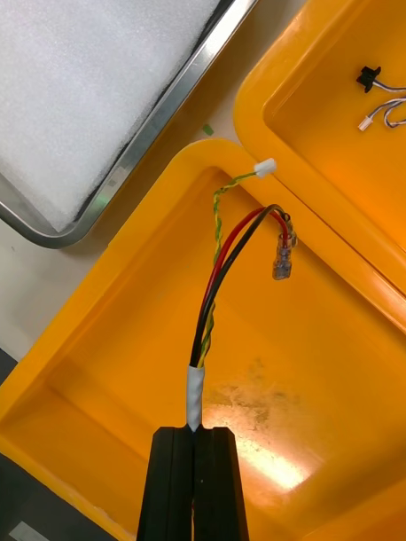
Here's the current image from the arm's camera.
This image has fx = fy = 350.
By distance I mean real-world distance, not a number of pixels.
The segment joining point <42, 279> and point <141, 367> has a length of 4.6 inches.
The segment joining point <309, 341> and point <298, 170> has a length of 6.0 inches.
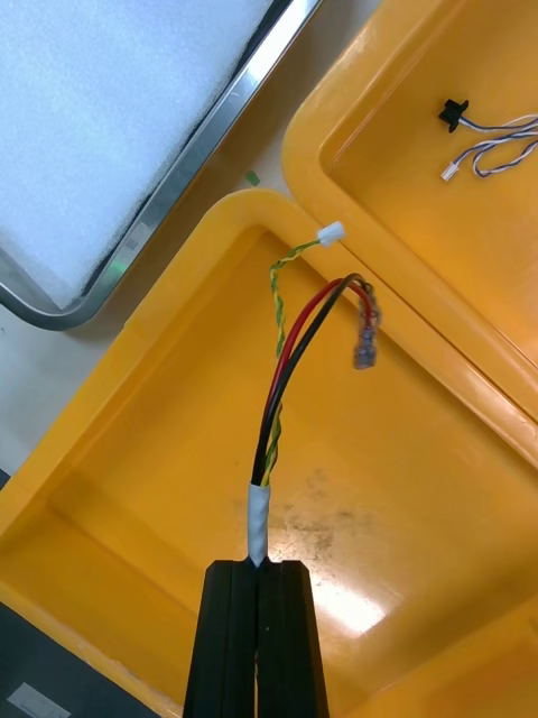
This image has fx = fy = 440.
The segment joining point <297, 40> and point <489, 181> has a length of 4.7 inches.
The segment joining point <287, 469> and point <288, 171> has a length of 7.5 inches.
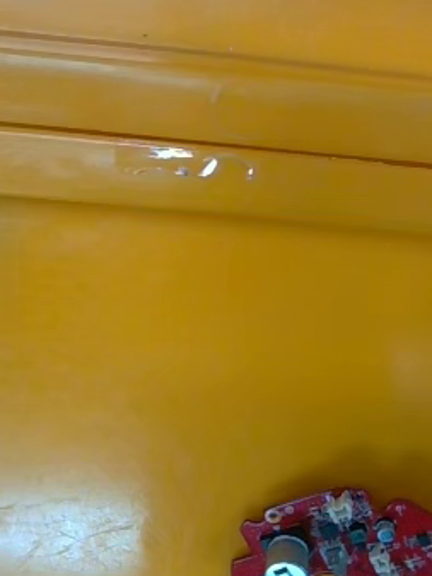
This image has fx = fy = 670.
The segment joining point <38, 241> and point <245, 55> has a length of 3.4 inches.
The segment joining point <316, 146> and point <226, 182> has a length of 0.8 inches.
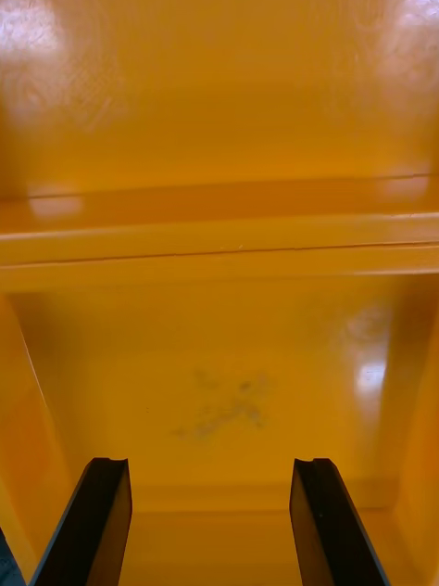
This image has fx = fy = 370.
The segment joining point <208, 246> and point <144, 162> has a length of 3.1 inches.
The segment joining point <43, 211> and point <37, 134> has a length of 1.9 inches.
